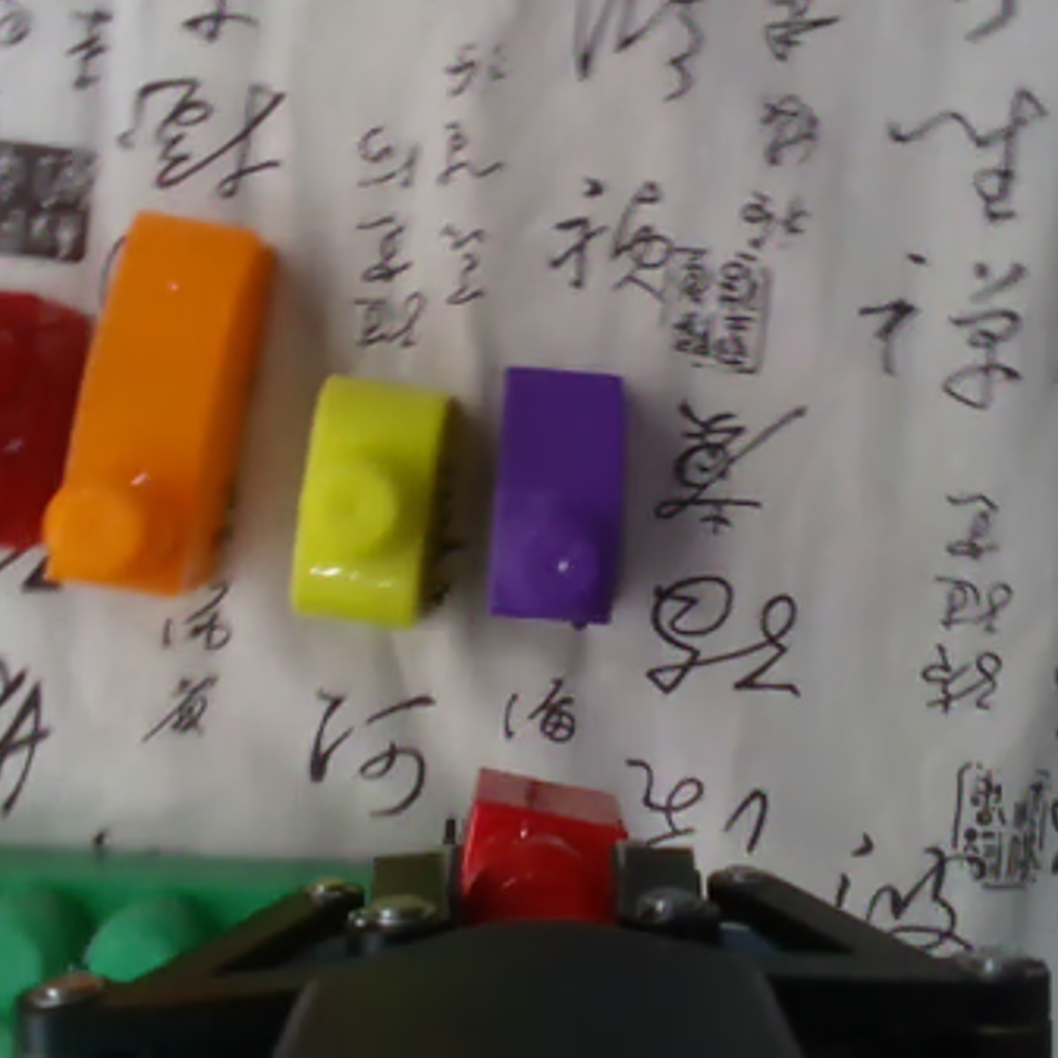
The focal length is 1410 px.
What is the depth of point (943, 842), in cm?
38.0
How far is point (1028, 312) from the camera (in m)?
0.38
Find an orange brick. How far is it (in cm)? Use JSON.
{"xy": [142, 503], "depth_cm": 32.5}
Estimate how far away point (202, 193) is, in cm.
37.7
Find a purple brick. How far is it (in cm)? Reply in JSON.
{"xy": [560, 488], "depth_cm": 34.3}
